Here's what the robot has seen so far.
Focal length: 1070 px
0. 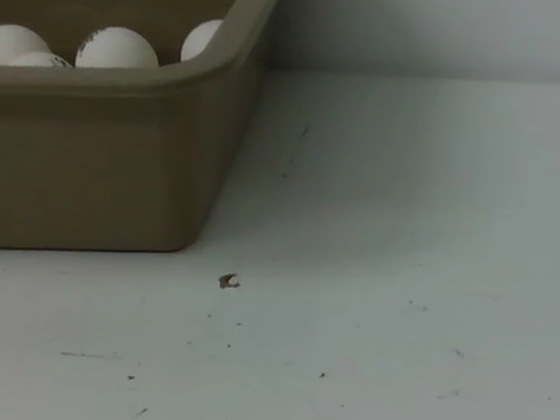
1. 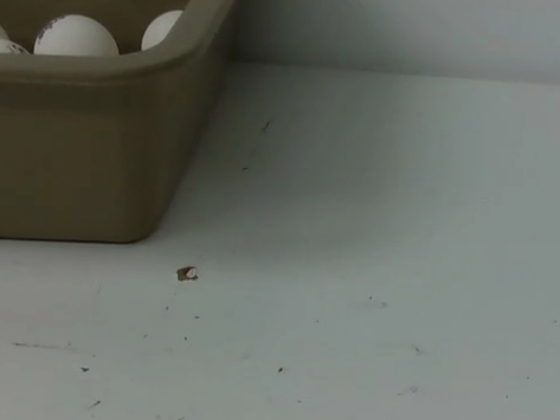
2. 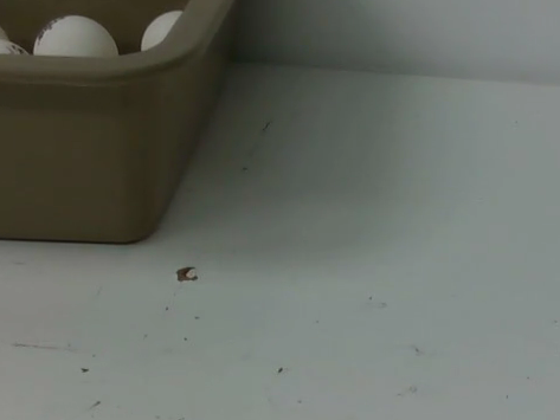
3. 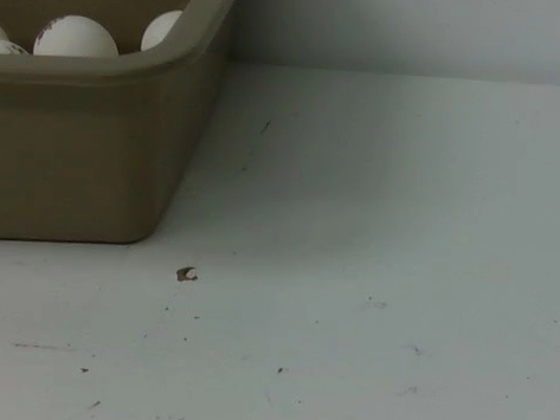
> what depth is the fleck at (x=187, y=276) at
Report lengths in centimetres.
43.2
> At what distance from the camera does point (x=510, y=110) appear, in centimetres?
54.6
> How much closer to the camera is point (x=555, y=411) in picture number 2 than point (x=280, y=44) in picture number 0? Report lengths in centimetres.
26.6
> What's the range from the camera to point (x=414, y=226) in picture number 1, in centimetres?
45.3
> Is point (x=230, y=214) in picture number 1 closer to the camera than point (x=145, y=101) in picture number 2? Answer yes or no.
No
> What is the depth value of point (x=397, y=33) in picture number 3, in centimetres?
58.6
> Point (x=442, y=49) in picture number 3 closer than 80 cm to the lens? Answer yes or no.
Yes
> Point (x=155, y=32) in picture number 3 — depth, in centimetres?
54.7
